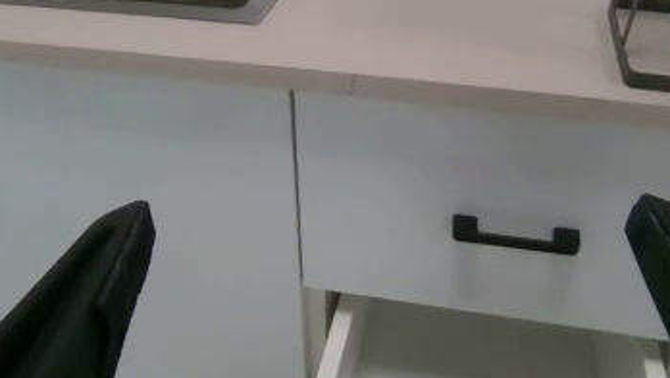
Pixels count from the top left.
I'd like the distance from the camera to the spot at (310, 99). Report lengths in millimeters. About 494 mm.
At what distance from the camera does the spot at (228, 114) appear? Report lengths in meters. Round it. About 0.52 m.
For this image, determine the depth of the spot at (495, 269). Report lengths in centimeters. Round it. About 55 cm.
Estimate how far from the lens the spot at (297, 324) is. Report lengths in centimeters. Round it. About 65 cm.
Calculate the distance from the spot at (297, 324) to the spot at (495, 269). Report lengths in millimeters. About 218 mm.
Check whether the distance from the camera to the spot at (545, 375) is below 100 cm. Yes.
